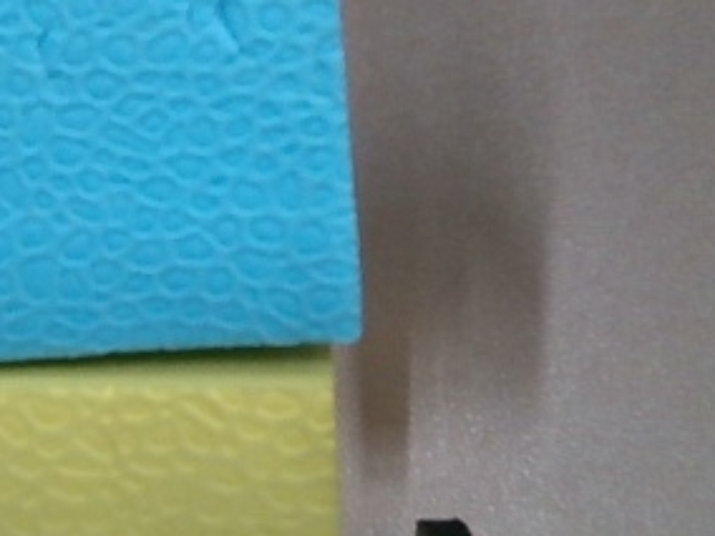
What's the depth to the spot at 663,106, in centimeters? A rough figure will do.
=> about 16 centimeters
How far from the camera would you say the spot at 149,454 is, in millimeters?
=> about 106 millimeters
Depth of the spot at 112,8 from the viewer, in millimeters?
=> about 97 millimeters
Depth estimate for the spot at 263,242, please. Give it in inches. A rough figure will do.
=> about 4 inches
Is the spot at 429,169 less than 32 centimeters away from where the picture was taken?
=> yes
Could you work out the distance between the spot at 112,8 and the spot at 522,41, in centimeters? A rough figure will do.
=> about 8 centimeters
